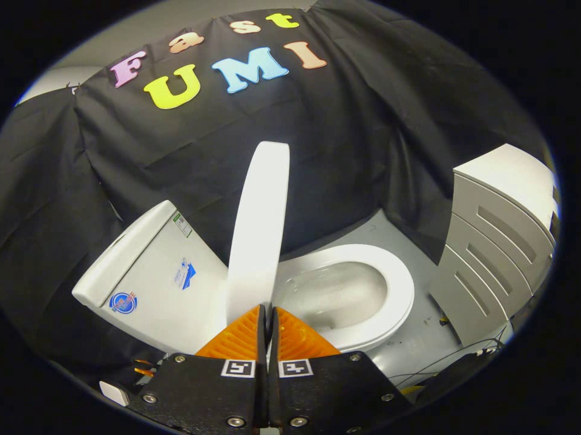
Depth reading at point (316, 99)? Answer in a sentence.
The distance from the camera to point (316, 99) is 91.0 cm.
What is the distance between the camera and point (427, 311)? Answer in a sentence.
The depth of point (427, 311) is 53.6 cm.
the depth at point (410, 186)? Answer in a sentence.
The estimated depth of point (410, 186) from the camera is 93.1 cm.
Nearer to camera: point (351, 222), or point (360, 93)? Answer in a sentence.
Measured from the camera, the closer of point (351, 222) and point (360, 93) is point (360, 93).
